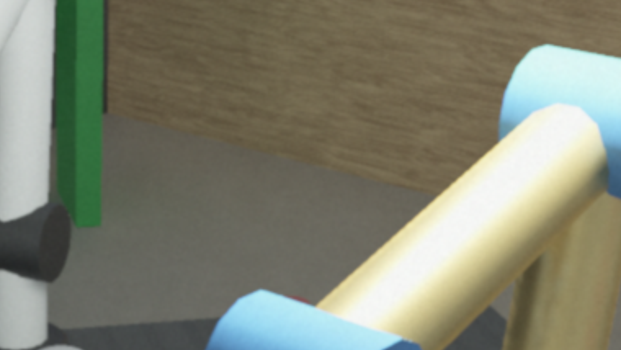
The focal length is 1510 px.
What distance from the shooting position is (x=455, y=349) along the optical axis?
1715 mm

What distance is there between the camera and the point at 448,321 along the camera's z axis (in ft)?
2.18

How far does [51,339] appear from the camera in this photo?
62.66 inches

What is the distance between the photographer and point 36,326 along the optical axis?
156.8 centimetres

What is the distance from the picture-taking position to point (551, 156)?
28.22 inches

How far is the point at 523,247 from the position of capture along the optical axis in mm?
695

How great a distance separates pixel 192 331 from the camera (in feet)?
5.64

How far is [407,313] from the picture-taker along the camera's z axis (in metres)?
0.65
